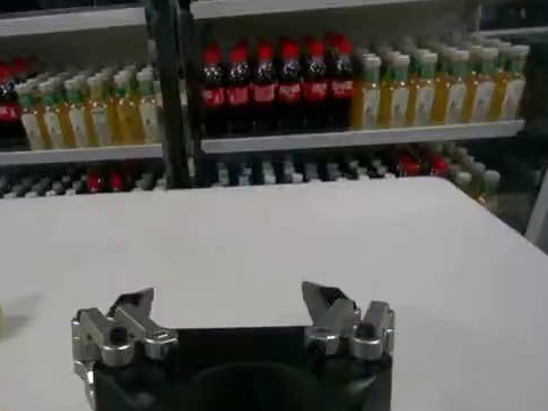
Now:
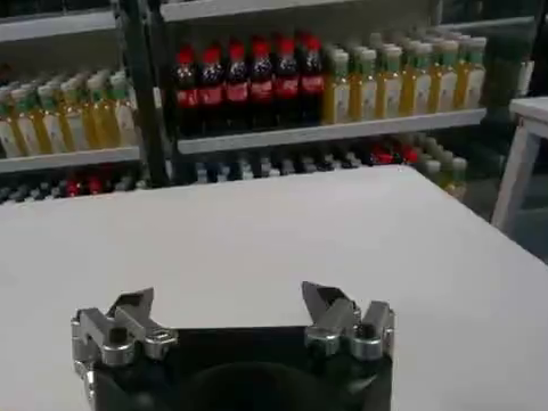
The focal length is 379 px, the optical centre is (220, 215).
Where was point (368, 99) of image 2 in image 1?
[399, 106]
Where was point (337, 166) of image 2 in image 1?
[362, 173]
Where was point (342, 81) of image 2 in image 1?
[372, 86]
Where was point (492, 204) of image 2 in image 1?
[527, 218]
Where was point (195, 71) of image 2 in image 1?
[221, 70]
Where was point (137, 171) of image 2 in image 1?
[159, 168]
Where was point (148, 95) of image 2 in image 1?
[174, 92]
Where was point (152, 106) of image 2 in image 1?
[177, 104]
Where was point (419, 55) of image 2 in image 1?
[455, 62]
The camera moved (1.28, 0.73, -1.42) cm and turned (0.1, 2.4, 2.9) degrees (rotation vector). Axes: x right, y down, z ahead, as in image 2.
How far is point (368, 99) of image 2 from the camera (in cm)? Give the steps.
Match in image 1: (399, 106)
Lens distortion: small
Without the rotation = (399, 106) rotated by (-0.1, -2.4, -2.9) degrees = (374, 100)
Disparity in x = 374 − 368 = 6 px, too small to triangulate
Depth by eye ≈ 106.8 cm
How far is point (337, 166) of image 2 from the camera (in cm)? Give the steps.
Match in image 1: (362, 173)
Lens distortion: small
Without the rotation = (362, 173) rotated by (-0.1, -2.4, -2.9) degrees = (342, 168)
Disparity in x = 342 − 337 = 5 px, too small to triangulate
Depth by eye ≈ 118.6 cm
